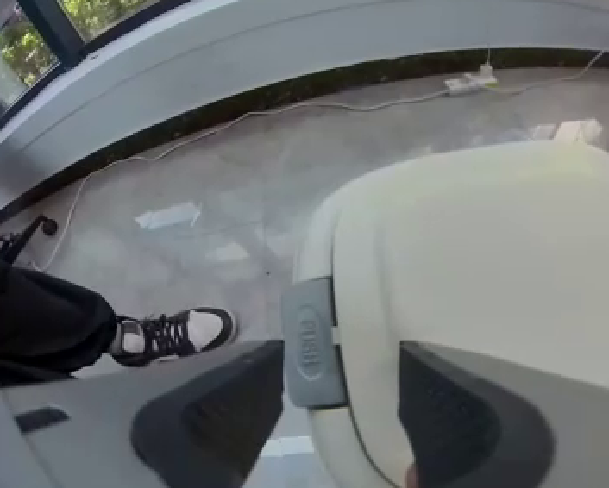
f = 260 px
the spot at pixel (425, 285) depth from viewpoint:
12.3 cm
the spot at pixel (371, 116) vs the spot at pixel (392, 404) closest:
the spot at pixel (392, 404)
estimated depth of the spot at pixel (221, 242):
67.2 cm
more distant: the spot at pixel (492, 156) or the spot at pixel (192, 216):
the spot at pixel (192, 216)
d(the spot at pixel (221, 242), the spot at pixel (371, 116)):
57.0 cm
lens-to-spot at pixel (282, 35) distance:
61.4 cm
